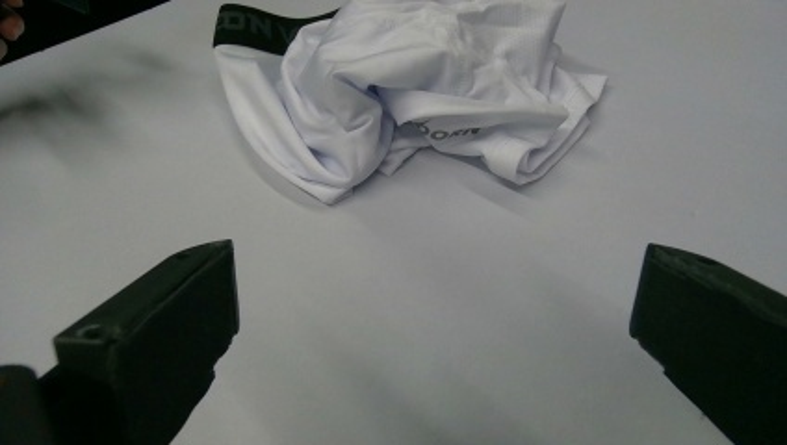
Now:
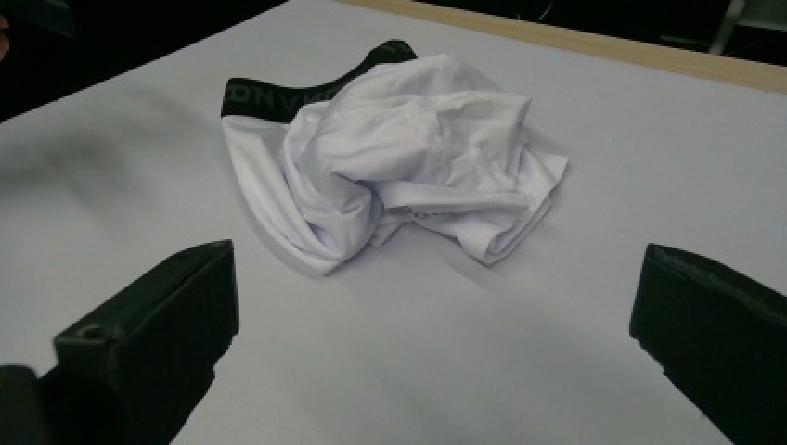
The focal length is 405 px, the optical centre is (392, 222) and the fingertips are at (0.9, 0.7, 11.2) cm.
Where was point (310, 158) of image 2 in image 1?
[311, 70]
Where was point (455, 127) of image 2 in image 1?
[478, 33]
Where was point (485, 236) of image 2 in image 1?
[515, 151]
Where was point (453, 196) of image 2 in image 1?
[477, 106]
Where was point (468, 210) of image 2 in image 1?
[494, 125]
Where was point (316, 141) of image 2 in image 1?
[317, 51]
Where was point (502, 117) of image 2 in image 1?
[531, 24]
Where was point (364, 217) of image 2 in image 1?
[374, 135]
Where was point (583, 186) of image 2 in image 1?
[623, 108]
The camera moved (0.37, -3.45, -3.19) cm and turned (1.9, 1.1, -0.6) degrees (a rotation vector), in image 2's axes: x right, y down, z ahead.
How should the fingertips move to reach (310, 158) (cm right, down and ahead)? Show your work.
Match in image 1: (311, 70)
Lens distortion: small
With the camera's turn undone = (311, 70) rotated by (-1.9, -1.1, 0.6) degrees = (305, 84)
Parallax in y = 84 - 158 = -74 px
Pixels from centre = 84 - 222 = -138 px
Depth = (focal length × move down - pixels from centre × move ahead) / parallax = (405 × (-3.45) - (-138) × (-3.19)) / (-74) = (-1397.25 - 440.22) / (-74) = -1837.47 / (-74) = 24.8 cm
Right of the camera = (x - centre x) × depth / focal length = (310 - 392) × 24.8 / 405 = -5.0 cm
Down from the camera = (y - centre y) × depth / focal length = (158 - 222) × 24.8 / 405 = -3.9 cm
From the fingertips = (right, down, depth) - fingertips = (-5.0, -3.9, 24.8) - (0.9, 0.7, 11.2) = (-5.9, -4.6, 13.6) cm
Between the fingers? no
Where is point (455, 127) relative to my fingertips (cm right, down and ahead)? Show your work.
Match in image 1: (478, 33)
Lens distortion: small
With the camera's turn undone = (478, 33) rotated by (-1.9, -1.1, 0.6) degrees = (471, 51)
Parallax in y = 51 - 127 = -76 px
Pixels from centre = 51 - 222 = -171 px
Depth = (focal length × move down - pixels from centre × move ahead) / parallax = (405 × (-3.45) - (-171) × (-3.19)) / (-76) = (-1397.25 - 545.49) / (-76) = -1942.74 / (-76) = 25.6 cm
Right of the camera = (x - centre x) × depth / focal length = (455 - 392) × 25.6 / 405 = 4.0 cm
Down from the camera = (y - centre y) × depth / focal length = (127 - 222) × 25.6 / 405 = -6.0 cm
From the fingertips = (right, down, depth) - fingertips = (4.0, -6.0, 25.6) - (0.9, 0.7, 11.2) = (3.1, -6.7, 14.4) cm
Between the fingers? no
